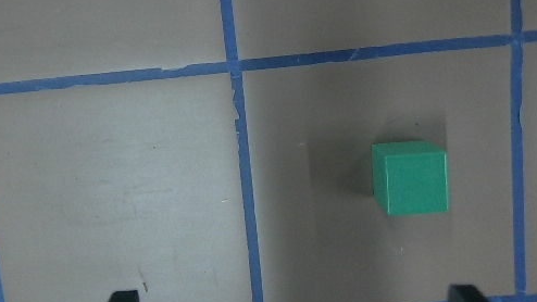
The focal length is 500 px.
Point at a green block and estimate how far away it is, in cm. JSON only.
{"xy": [411, 170], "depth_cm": 39.6}
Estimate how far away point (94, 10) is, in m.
0.43
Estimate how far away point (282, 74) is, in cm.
43.5
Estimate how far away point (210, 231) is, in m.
0.46
